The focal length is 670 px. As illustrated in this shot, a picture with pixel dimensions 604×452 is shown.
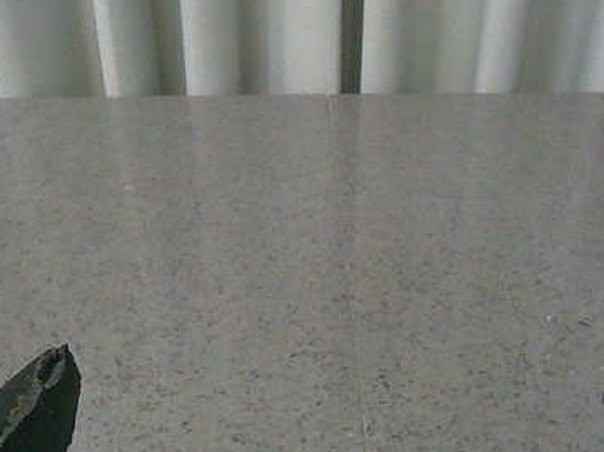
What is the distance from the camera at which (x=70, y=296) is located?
38.4cm

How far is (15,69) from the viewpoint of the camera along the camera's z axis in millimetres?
676

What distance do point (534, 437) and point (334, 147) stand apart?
314mm

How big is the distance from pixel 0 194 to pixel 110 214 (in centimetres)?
9.5

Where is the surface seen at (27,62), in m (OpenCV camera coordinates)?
(-0.288, -0.172, 0.679)

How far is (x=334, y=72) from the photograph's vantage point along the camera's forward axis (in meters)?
0.68

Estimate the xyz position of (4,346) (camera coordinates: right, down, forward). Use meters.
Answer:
(-0.158, 0.064, 0.346)

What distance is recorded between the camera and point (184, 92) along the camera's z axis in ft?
2.34

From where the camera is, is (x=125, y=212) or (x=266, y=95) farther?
(x=266, y=95)

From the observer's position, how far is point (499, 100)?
654mm

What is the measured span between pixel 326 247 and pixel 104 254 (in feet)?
0.47

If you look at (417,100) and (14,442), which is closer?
(14,442)

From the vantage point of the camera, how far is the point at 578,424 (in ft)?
1.02

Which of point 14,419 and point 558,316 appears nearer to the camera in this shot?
point 14,419

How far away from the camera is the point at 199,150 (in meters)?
0.56

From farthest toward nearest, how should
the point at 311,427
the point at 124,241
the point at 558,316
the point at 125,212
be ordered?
1. the point at 125,212
2. the point at 124,241
3. the point at 558,316
4. the point at 311,427

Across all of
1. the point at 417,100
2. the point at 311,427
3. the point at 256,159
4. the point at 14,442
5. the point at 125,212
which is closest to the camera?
the point at 14,442

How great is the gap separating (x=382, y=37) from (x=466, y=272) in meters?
0.34

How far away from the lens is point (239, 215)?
0.47 metres

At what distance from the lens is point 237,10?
66.6 cm

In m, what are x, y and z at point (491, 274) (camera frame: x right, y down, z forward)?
(0.114, 0.029, 0.409)

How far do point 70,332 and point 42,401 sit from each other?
28.9cm

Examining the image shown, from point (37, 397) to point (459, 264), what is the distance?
0.36 meters
